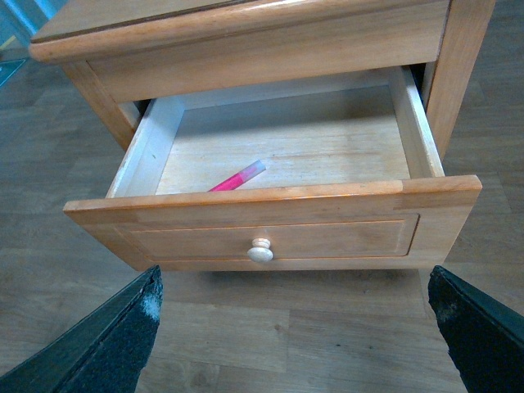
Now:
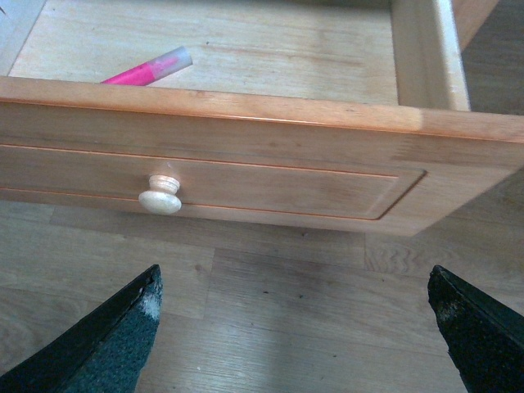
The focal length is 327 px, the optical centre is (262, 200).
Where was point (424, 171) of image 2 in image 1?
[418, 214]
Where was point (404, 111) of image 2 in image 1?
[392, 182]
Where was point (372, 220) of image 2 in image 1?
[404, 256]
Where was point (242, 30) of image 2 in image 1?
[295, 143]
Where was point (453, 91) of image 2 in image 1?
[431, 165]
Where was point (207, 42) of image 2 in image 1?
[273, 155]
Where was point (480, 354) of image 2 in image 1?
on the gripper
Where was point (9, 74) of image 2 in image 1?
[156, 192]
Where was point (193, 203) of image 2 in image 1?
[278, 257]
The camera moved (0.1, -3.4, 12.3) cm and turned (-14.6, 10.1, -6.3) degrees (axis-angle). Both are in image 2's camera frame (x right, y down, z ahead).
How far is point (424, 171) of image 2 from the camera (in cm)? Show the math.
In image 1: (418, 214)
Lens distortion: small
Corrected for the turn = (418, 214) rotated by (14.6, -10.1, 6.3) degrees = (356, 145)
Disparity in x = 356 - 424 = -68 px
Pixels from centre = 356 - 262 = 94 px
Depth = (focal length · move right - pixels from centre · move ahead) / disparity = (327 · 0.1 - 94 · 12.3) / (-68) = (32.7 - 1156.2) / (-68) = -1123.5 / (-68) = 16.5 cm
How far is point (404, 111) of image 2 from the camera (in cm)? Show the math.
In image 1: (392, 182)
Lens distortion: small
Corrected for the turn = (392, 182) rotated by (14.6, -10.1, 6.3) degrees = (338, 110)
Disparity in x = 338 - 404 = -66 px
Pixels from centre = 338 - 262 = 76 px
Depth = (focal length · move right - pixels from centre · move ahead) / disparity = (327 · 0.1 - 76 · 12.3) / (-66) = (32.7 - 934.8) / (-66) = -902.1 / (-66) = 13.7 cm
